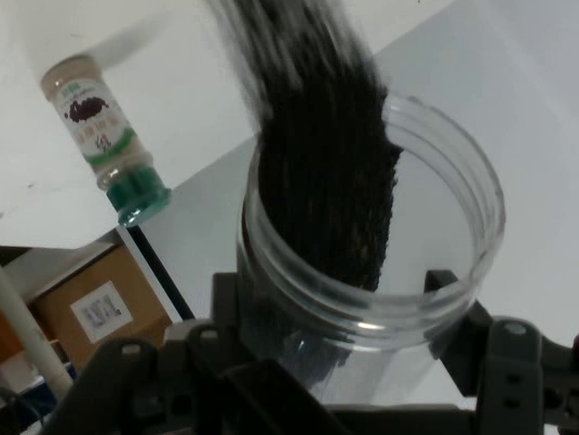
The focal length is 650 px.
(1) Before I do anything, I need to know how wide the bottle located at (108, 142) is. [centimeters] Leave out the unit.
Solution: 3.3
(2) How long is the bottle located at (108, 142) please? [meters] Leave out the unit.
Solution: 0.104
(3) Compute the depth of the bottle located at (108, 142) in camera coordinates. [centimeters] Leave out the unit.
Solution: 38.4
